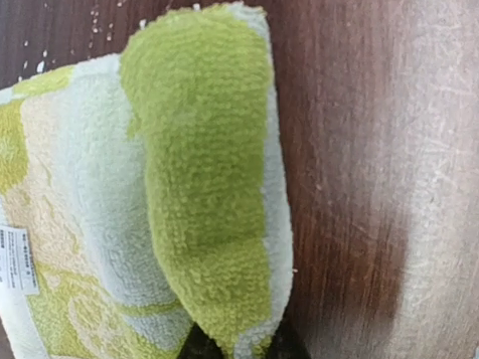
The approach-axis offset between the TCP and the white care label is 2 centimeters.
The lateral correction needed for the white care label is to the left.
